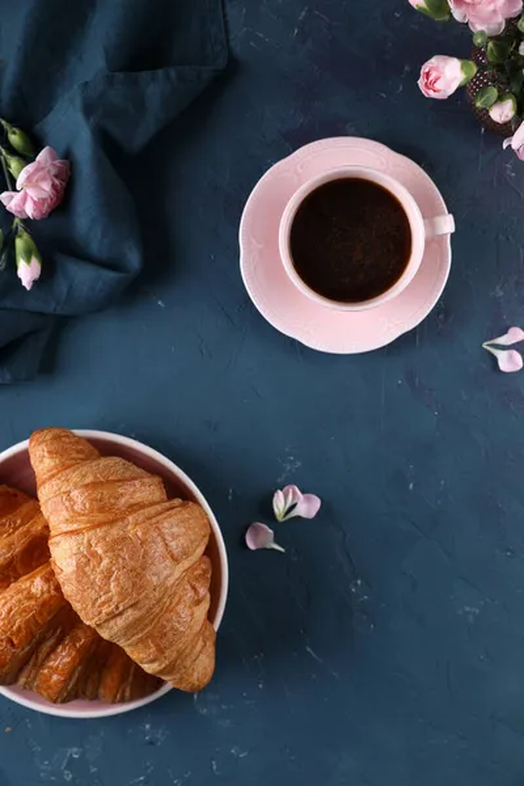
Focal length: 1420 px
1. The pink saucer: how wide? Answer in a sentence.
The width across the pink saucer works out to 142 mm.
2. Along its longest axis, how long is the golden baked croissant seen at (129, 557)? Answer in a sentence.
Based on the photo, the length of the golden baked croissant seen at (129, 557) is estimated at 184 mm.
3. Tell me if the black coffee is wider than 50 mm.
yes
4. The pink coffee cup width? Answer in a sentence.
To grasp the pink coffee cup, the gripper must open about 90 mm.
5. Checking: how far is the pink coffee cup from my camera right now? Answer in a sentence.
Looking through the camera, the pink coffee cup is about 916 mm away.
